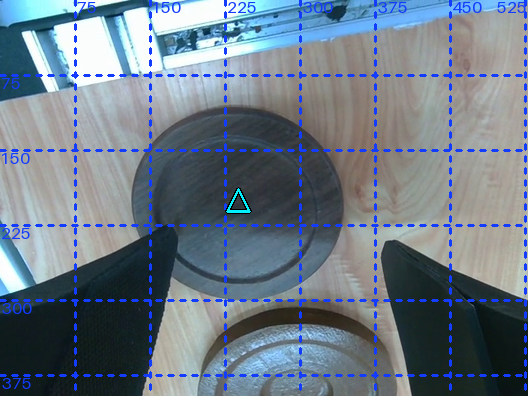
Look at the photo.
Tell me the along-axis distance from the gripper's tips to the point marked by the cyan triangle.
15 millimetres
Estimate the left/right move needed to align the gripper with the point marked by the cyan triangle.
left 17 millimetres
